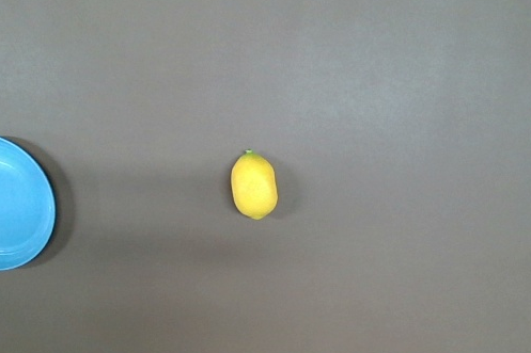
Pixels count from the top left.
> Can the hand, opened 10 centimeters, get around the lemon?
Yes.
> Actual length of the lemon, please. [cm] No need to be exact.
9 centimeters.
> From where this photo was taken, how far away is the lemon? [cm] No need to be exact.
53 centimeters.
